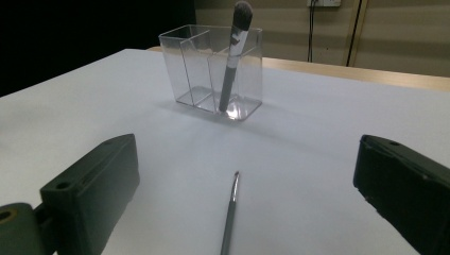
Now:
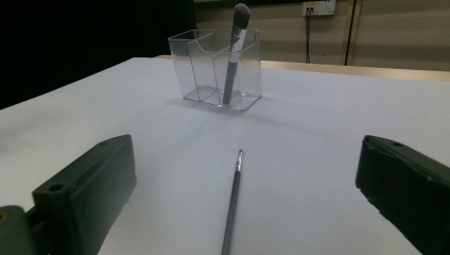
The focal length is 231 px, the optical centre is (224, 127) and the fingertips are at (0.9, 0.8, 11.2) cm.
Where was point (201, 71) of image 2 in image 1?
[195, 73]
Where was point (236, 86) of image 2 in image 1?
[234, 91]
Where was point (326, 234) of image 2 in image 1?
out of view
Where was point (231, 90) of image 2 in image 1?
[229, 96]
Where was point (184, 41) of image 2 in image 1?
[176, 40]
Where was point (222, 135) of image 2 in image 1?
[217, 150]
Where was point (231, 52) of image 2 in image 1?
[230, 56]
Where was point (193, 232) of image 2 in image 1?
out of view
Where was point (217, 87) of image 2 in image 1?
[212, 90]
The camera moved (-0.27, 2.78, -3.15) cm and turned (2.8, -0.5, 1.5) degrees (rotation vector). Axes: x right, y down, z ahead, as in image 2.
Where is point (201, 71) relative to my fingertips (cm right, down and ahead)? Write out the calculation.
In image 1: (195, 73)
Lens distortion: small
With the camera's turn undone = (195, 73) rotated by (-2.8, 0.5, -1.5) degrees = (196, 86)
Disparity in y = 86 - 71 = 15 px
Pixels from centre = 86 - 127 = -41 px
Depth = (focal length * move down - pixels from centre * move ahead) / disparity = (231 * 2.78 - (-41) * (-3.15)) / 15 = (642.18 - 129.15) / 15 = 513.03 / 15 = 34.2 cm
Right of the camera = (x - centre x) * depth / focal length = (201 - 224) * 34.2 / 231 = -3.4 cm
Down from the camera = (y - centre y) * depth / focal length = (71 - 127) * 34.2 / 231 = -8.3 cm
From the fingertips = (right, down, depth) - fingertips = (-3.4, -8.3, 34.2) - (0.9, 0.8, 11.2) = (-4.3, -9.1, 23.0) cm
Is that point where the fingertips would close? no
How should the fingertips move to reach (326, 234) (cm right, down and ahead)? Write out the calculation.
In image 1: out of view, so can't triangulate
Estimated depth ≈ 16.7 cm
Right of the camera = (x - centre x) * depth / focal length = (326 - 224) * 16.7 / 231 = 7.4 cm
Down from the camera = (y - centre y) * depth / focal length = (234 - 127) * 16.7 / 231 = 7.7 cm
From the fingertips = (right, down, depth) - fingertips = (7.4, 7.7, 16.7) - (0.9, 0.8, 11.2) = (6.5, 6.9, 5.5) cm
Is that point where the fingertips would close? no
